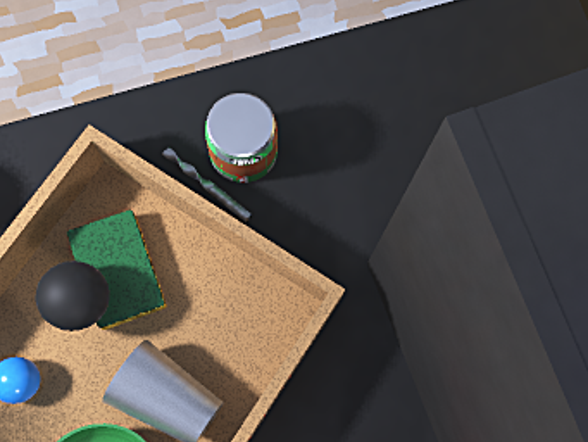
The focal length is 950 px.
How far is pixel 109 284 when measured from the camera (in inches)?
38.56

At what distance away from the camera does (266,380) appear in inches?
38.84

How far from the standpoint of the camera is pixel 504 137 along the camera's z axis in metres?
0.55

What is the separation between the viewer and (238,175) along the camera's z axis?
1001 millimetres

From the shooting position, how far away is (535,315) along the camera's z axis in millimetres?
524

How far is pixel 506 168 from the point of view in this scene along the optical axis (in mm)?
544

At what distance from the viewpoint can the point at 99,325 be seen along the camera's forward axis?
970mm

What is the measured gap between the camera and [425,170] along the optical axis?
63.9cm
